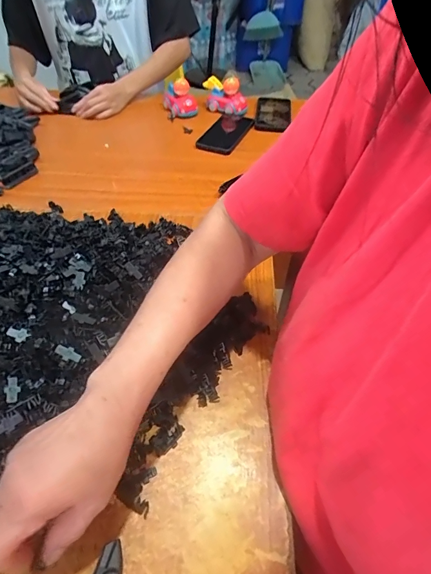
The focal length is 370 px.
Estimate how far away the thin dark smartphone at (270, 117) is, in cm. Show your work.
Edge pixels: (255, 115), (291, 115)
Real span across the view ≈ 8.6 cm
Span in the image = 291 − 255 = 36 px
Depth = focal length × real span / span in the image = 370 × 8.6 / 36 = 88.4 cm
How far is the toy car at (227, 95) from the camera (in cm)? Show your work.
Edge pixels: (206, 104), (247, 104)
Real span across the view ≈ 9.8 cm
Span in the image = 247 − 206 = 41 px
Depth = focal length × real span / span in the image = 370 × 9.8 / 41 = 88.4 cm
